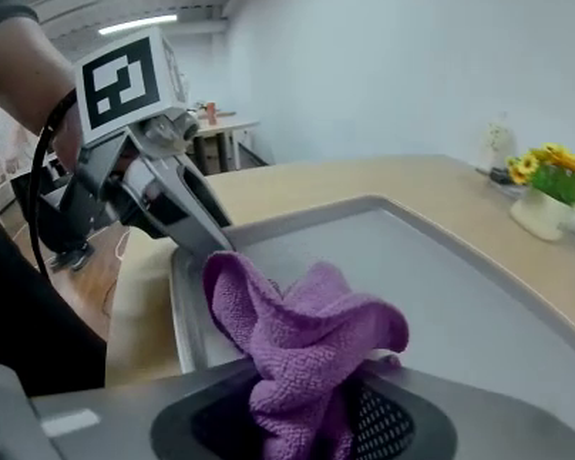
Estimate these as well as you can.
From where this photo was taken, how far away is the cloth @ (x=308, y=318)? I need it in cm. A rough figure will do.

7 cm.

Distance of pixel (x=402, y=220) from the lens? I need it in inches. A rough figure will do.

10 in.

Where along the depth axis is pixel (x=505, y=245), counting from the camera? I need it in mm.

225 mm.

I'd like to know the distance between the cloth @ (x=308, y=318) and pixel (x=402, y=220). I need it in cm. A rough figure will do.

23 cm.

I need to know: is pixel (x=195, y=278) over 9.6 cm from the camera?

Yes.

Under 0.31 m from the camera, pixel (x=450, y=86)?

No.

